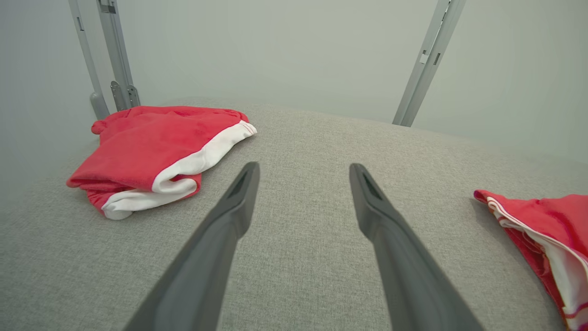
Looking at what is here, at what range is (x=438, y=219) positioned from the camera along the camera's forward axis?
247 mm

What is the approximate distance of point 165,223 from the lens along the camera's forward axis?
20.8cm

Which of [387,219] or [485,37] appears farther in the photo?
[485,37]

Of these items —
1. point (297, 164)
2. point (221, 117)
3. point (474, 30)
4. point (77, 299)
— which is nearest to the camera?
point (77, 299)

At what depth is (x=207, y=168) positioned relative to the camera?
0.26 m

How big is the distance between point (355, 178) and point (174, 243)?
0.585 feet

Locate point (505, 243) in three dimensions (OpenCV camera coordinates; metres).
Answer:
(0.228, 0.094, 0.231)

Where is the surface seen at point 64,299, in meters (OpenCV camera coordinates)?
(-0.171, 0.106, 0.152)

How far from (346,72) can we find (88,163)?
0.69 metres

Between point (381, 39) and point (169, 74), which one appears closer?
point (381, 39)

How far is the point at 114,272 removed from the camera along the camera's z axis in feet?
0.56

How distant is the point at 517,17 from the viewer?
59.3cm

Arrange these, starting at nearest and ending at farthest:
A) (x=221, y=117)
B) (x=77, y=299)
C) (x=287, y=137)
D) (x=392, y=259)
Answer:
(x=392, y=259) → (x=77, y=299) → (x=221, y=117) → (x=287, y=137)

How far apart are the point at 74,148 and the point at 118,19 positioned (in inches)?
17.18

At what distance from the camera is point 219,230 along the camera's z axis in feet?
0.23

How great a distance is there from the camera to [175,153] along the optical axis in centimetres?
22.4

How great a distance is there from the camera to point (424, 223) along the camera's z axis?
0.24 meters

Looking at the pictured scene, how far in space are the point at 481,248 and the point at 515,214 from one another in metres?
0.06

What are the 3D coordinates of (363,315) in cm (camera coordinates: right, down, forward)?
(5.3, 12.3, 17.0)

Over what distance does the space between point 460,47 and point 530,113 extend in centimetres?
35.7

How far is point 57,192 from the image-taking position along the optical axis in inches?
8.94

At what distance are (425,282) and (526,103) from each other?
3.285 ft

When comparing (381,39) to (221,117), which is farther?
(381,39)
